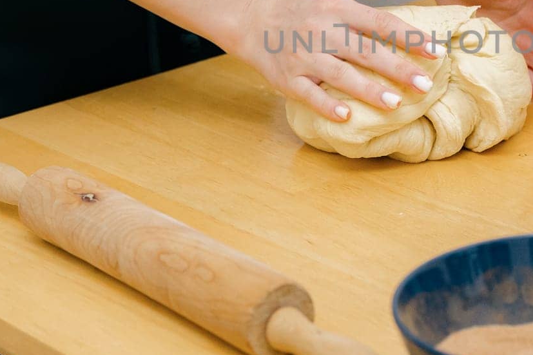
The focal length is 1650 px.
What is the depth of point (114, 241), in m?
1.070
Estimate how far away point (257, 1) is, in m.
1.297
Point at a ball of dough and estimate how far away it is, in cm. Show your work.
Location: (450, 104)
Edge pixels: (306, 143), (523, 58)
Apparent span = √((523 − 306)² + (143 − 58)²) = 233 px
True span ≈ 18.0 cm
Depth = focal length × true span ÷ apparent span = 1650 × 18.0 ÷ 233 = 127.5 cm
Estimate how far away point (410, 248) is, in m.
1.133
